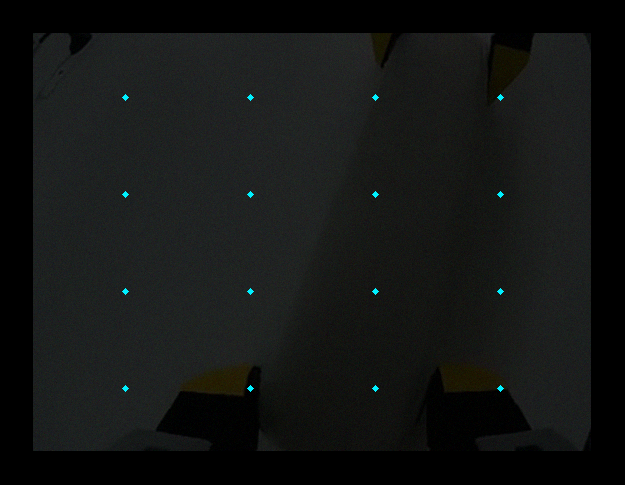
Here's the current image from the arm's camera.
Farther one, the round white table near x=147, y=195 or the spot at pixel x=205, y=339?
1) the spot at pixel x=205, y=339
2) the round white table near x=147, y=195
2) the round white table near x=147, y=195
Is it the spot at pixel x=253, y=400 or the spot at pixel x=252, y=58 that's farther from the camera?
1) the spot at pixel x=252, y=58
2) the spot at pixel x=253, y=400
1) the spot at pixel x=252, y=58
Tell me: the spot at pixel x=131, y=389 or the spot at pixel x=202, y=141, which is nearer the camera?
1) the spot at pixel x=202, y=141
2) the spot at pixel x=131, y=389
2) the spot at pixel x=131, y=389
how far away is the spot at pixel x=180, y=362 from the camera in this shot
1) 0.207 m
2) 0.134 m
2) 0.134 m
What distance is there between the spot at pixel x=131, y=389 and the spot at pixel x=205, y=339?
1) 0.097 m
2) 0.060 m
2) 0.060 m
